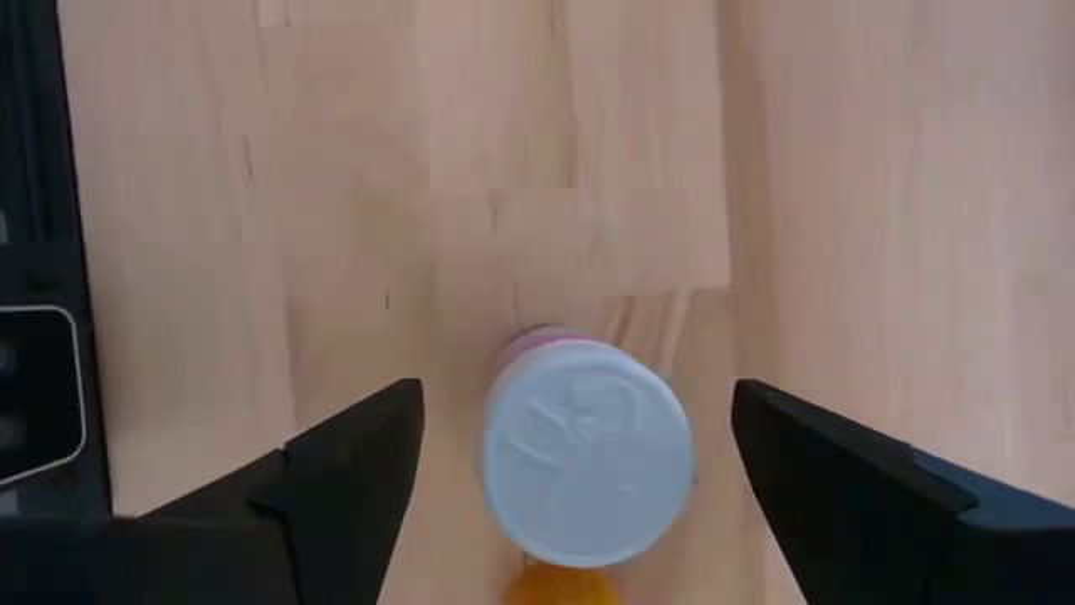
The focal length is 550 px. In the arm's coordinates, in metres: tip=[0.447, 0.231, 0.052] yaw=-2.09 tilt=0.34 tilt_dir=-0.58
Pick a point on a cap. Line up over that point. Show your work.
Cap: at (587, 462)
Spot straight below the gripper: (587, 398)
Error right in the picture ≈ -0.002 m
Error up in the picture ≈ -0.008 m
Picture right, in the arm's axes = (cos(yaw), sin(yaw)) = (cos(-2.09), sin(-2.09)) = (-0.496, -0.868)
Picture up, in the arm's axes = (-sin(yaw), cos(yaw)) = (0.868, -0.496)
Move = error right * picture right + error up * picture up = -0.002 * (-0.496, -0.868) + (-0.008) * (0.868, -0.496) = (-0.006, 0.006) m
New position = tip + move = (0.447, 0.231) + (-0.006, 0.006) = (0.441, 0.237) m
Length of the move = sqrt((-0.006)^2 + 0.006^2) = 0.008 m
Lined up before moving (within 0.02 m)? 0.008 < 0.02, so yes
